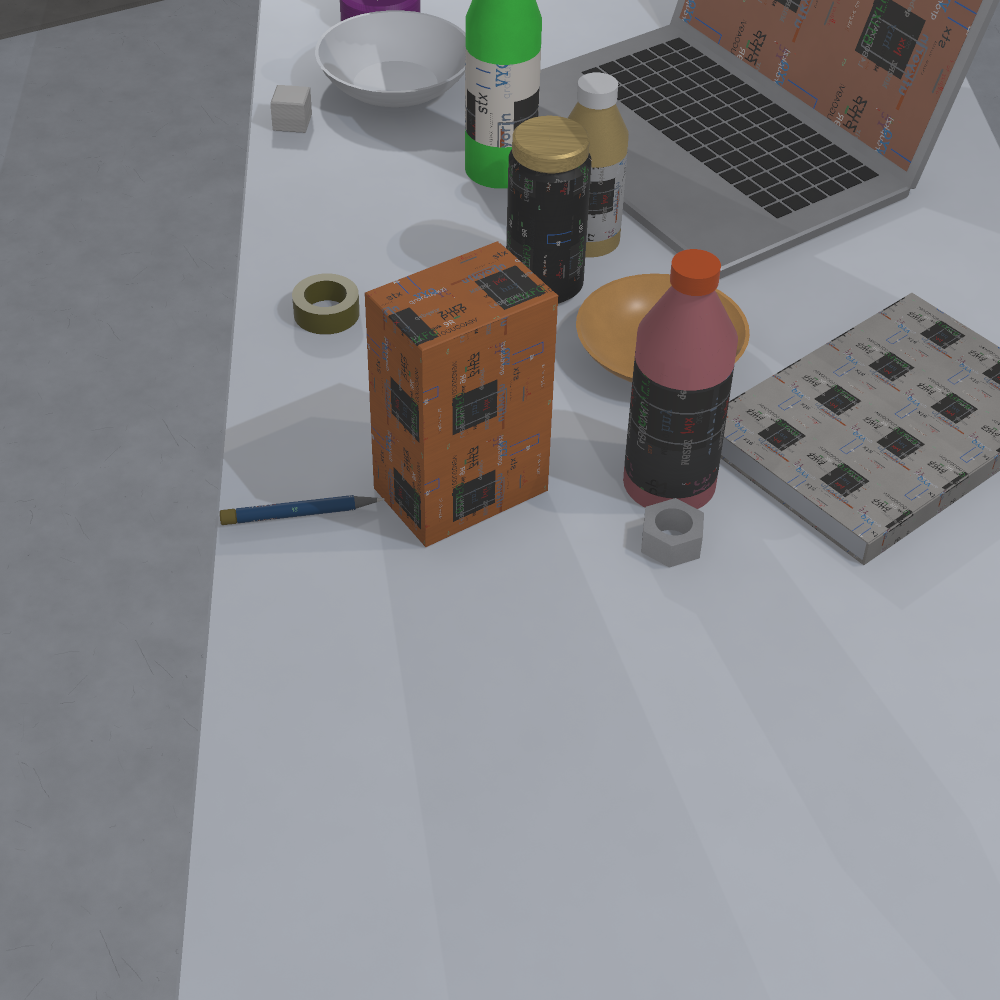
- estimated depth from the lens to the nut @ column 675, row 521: 113 centimeters
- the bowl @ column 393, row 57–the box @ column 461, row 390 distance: 61 centimeters
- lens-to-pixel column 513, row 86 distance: 134 centimeters
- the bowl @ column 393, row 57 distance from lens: 154 centimeters
